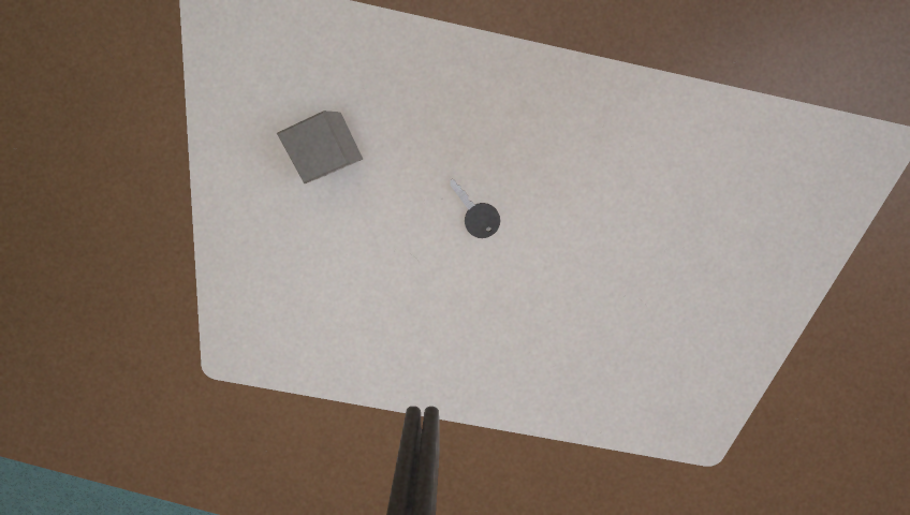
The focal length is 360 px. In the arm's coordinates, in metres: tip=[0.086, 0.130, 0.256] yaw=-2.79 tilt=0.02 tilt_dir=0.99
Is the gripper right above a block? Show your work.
Block: pixel (320, 145)
Where the gripper would land: (449, 240)
Error right in the picture ≈ -0.079 m
Error up in the picture ≈ 0.073 m
Picture right, in the arm's axes = (cos(yaw), sin(yaw)) = (cos(-2.79), sin(-2.79)) = (-0.939, -0.344)
Picture up, in the arm's axes = (-sin(yaw), cos(yaw)) = (0.344, -0.939)
Move = error right * picture right + error up * picture up = -0.079 * (-0.939, -0.344) + 0.073 * (0.344, -0.939) = (0.099, -0.041) m
Target = tip + move = (0.086, 0.130) + (0.099, -0.041) = (0.185, 0.089) m
Distance to move = sqrt(0.099^2 + (-0.041)^2) = 0.107 m
Lined up (within 0.02 m)? 0.107 >= 0.02, so no
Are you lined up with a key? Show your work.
Key: pixel (478, 215)
Where the gripper would land: (449, 240)
Error right in the picture ≈ 0.022 m
Error up in the picture ≈ 0.021 m
Picture right, in the arm's axes = (cos(yaw), sin(yaw)) = (cos(-2.79), sin(-2.79)) = (-0.939, -0.344)
Picture up, in the arm's axes = (-sin(yaw), cos(yaw)) = (0.344, -0.939)
Move = error right * picture right + error up * picture up = 0.022 * (-0.939, -0.344) + 0.021 * (0.344, -0.939) = (-0.013, -0.027) m
Target = tip + move = (0.086, 0.130) + (-0.013, -0.027) = (0.073, 0.103) m
Distance to move = sqrt((-0.013)^2 + (-0.027)^2) = 0.030 m
Lined up (within 0.02 m)? 0.030 >= 0.02, so no
